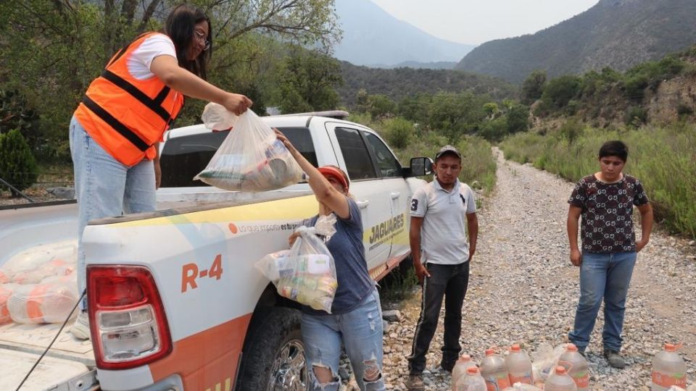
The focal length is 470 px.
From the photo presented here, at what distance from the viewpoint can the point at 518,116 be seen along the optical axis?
60.5 metres

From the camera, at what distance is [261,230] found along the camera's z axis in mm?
2398

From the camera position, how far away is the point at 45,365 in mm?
1782

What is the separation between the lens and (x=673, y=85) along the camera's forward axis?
40469 mm

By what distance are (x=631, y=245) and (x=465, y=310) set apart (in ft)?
6.41

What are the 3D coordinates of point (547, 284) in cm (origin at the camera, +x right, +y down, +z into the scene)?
(255, 113, 601)

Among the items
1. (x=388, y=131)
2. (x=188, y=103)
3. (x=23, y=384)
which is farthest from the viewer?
(x=388, y=131)

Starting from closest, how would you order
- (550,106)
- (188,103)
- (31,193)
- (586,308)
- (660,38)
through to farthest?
(586,308) → (31,193) → (188,103) → (550,106) → (660,38)

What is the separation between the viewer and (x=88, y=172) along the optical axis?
2.34 meters

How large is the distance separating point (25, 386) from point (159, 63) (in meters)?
1.43

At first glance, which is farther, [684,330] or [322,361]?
[684,330]

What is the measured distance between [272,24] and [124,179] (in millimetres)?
17129

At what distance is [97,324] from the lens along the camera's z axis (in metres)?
1.69

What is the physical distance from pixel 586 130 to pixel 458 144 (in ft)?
28.3

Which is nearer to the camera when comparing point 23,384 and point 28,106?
point 23,384

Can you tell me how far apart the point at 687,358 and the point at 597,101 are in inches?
2038

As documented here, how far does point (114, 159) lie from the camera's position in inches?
93.6

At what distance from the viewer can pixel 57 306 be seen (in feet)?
7.31

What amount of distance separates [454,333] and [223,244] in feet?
7.45

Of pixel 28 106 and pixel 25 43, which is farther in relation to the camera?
pixel 28 106

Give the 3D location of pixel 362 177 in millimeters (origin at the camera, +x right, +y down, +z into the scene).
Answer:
(133, -159, 4219)

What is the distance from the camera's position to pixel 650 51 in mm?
70938

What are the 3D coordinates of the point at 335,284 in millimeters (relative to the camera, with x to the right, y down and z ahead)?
(-62, 431, 2289)
